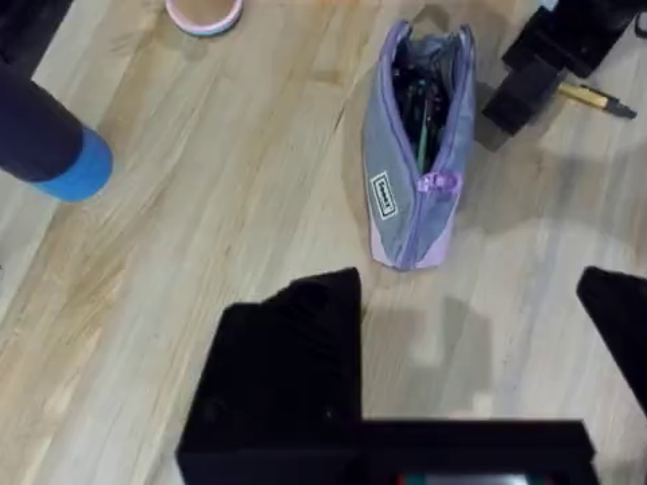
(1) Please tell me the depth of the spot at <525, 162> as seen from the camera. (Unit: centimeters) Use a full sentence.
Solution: The range from the camera to the spot at <525, 162> is 49 centimeters.
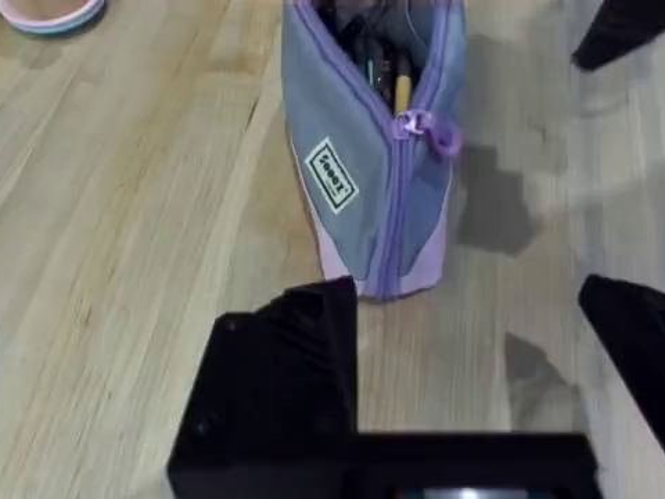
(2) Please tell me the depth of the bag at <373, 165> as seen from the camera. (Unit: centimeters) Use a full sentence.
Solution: The range from the camera to the bag at <373, 165> is 25 centimeters.
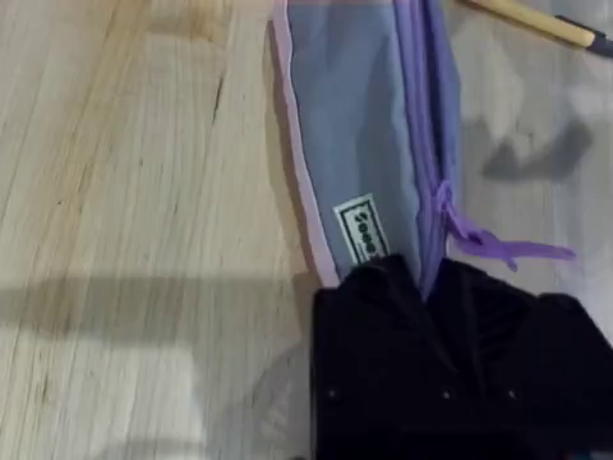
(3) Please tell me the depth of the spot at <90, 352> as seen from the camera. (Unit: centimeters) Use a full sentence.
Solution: The range from the camera to the spot at <90, 352> is 23 centimeters.
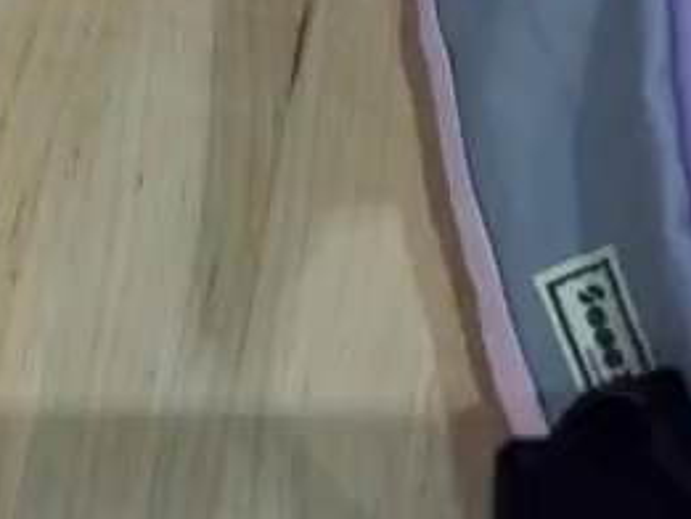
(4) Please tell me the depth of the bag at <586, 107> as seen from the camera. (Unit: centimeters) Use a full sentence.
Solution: The range from the camera to the bag at <586, 107> is 20 centimeters.
